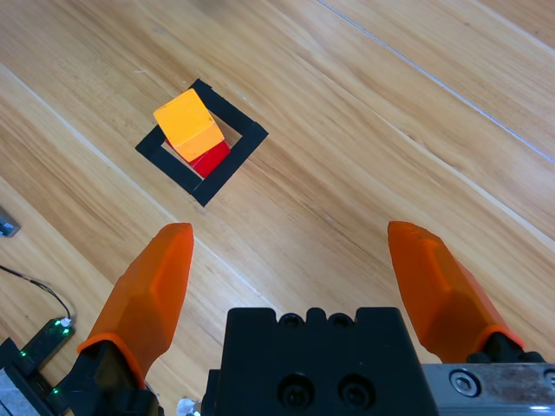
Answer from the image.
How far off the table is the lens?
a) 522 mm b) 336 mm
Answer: b)
